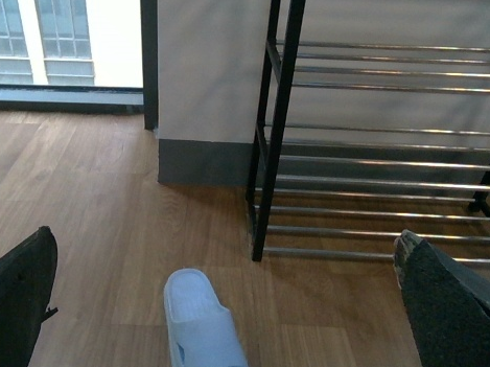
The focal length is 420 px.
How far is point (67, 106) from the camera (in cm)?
127.9
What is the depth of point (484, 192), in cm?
84.0
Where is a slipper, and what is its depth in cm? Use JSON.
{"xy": [209, 362], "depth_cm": 53.5}
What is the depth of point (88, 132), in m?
1.157
